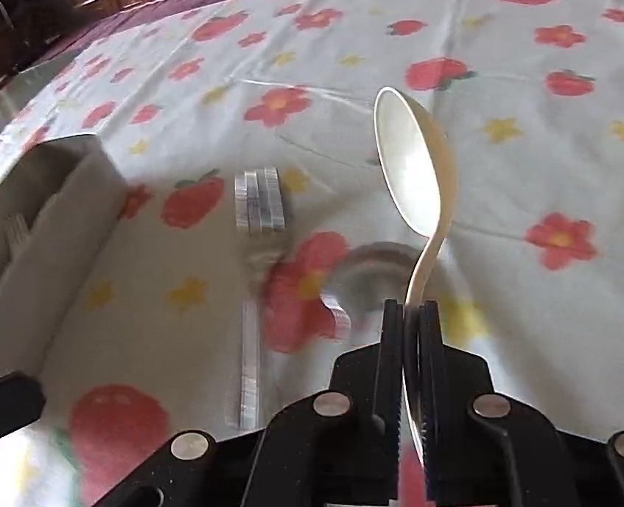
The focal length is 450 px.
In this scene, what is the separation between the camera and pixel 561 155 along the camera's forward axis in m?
0.226

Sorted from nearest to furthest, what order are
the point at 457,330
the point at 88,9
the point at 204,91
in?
the point at 457,330 < the point at 204,91 < the point at 88,9

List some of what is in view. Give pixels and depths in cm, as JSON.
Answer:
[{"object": "white spoon", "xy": [413, 169], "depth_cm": 15.8}]

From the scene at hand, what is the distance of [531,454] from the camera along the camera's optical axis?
0.064 meters

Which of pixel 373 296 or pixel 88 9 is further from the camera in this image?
pixel 88 9

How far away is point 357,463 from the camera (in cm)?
7.3

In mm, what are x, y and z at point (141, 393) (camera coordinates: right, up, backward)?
(-92, -74, -220)

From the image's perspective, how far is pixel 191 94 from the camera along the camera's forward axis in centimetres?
41.8

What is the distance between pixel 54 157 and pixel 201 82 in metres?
0.168

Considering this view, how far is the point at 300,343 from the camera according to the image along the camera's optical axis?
0.686 ft

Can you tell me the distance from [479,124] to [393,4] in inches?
9.73

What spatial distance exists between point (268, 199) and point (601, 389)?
0.207 metres

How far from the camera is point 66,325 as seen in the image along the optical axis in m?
0.270

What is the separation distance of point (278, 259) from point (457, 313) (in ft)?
0.330

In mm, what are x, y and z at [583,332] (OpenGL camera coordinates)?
(111, -36, -164)

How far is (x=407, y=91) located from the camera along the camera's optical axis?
31.1cm

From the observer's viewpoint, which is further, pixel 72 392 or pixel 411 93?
pixel 411 93

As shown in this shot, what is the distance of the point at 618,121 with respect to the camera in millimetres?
227
